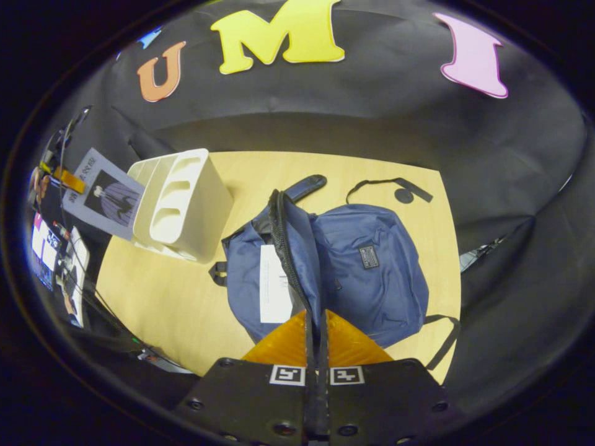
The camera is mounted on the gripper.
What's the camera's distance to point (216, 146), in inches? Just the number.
29.1
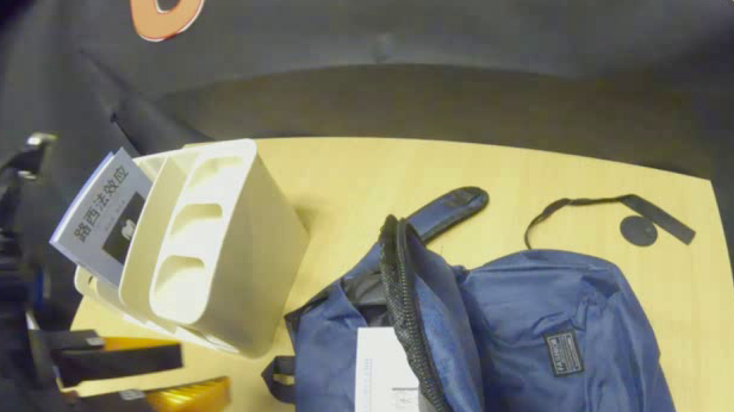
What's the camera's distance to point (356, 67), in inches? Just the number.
23.9
